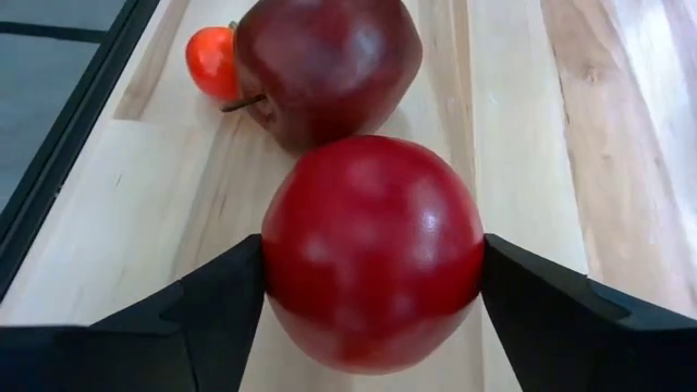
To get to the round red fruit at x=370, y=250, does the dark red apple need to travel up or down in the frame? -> down
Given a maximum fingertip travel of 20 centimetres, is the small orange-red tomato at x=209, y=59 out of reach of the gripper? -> no
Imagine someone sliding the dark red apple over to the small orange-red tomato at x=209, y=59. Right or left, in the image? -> left
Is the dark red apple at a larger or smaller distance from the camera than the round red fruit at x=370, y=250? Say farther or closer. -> farther
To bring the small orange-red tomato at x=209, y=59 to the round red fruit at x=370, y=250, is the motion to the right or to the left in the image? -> right
